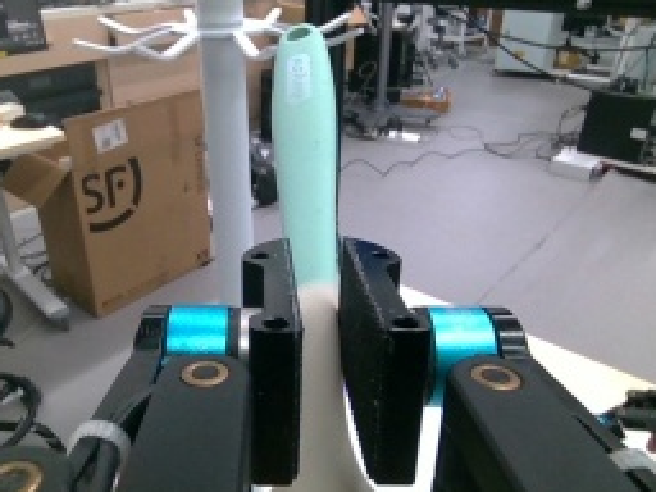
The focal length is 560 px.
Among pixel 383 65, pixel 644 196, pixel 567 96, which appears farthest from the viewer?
pixel 567 96

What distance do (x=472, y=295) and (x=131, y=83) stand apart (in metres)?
1.920

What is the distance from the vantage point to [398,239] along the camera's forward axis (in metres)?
2.444

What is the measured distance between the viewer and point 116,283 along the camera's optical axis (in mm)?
1789

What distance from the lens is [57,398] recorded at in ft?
4.710

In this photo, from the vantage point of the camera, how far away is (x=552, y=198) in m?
2.901

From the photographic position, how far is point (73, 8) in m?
2.437

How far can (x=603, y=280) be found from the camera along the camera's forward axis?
222.5cm

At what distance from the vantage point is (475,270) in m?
2.243

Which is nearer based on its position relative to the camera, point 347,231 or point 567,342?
point 567,342

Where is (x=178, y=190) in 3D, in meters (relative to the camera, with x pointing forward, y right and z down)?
(1.884, -0.521, -0.191)

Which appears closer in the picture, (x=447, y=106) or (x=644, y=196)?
(x=644, y=196)

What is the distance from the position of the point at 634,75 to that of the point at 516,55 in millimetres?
1962

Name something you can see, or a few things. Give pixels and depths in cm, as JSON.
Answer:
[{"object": "utensil", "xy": [308, 134], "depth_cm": 15.2}]

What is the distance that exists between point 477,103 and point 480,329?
4705mm

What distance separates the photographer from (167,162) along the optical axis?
1802 mm

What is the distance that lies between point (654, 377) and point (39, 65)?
2587mm

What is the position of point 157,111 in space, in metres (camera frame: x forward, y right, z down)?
(1.699, -0.534, -0.421)
